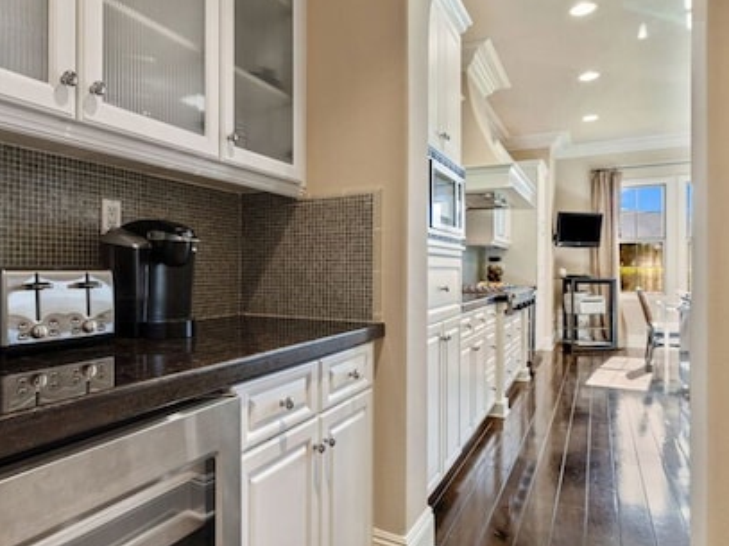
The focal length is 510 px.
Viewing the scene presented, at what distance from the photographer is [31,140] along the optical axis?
46.1 inches

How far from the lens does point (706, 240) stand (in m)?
1.48

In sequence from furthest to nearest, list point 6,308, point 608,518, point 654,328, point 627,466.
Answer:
point 654,328, point 627,466, point 608,518, point 6,308

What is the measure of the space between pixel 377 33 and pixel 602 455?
2706 millimetres

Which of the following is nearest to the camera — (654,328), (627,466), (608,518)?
(608,518)

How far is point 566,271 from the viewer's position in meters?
8.17

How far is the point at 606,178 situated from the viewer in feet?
26.2

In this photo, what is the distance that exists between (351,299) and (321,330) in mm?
279

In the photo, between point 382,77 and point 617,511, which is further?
point 617,511

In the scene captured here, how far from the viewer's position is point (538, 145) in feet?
23.8

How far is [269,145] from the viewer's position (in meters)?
1.74

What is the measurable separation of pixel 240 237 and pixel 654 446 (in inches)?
114

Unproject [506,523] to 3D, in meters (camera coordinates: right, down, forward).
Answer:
(0.59, 1.08, 2.29)

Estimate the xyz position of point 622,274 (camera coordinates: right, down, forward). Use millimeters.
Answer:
(3771, 29, 8133)

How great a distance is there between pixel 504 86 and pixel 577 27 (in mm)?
1160

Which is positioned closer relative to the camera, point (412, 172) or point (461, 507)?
point (412, 172)

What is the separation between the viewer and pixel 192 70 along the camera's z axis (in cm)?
143

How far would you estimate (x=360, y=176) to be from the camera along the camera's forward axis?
1.84 metres

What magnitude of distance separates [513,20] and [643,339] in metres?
5.70

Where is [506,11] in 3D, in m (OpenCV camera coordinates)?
(0.96, -1.83, 3.74)

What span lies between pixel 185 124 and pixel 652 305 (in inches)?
303

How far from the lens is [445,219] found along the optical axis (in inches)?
99.8

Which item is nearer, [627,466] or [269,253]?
[269,253]
